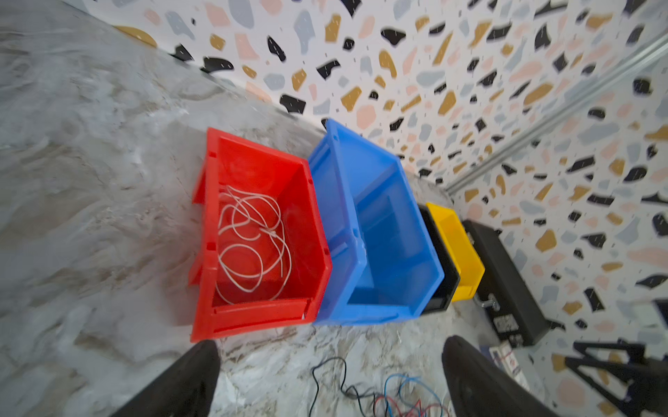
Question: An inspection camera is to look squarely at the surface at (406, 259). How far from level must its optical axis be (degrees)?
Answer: 0

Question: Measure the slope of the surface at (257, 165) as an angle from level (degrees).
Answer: 87

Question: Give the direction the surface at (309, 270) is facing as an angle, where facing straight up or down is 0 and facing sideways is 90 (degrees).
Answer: 88

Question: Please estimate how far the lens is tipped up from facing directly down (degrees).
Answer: 52

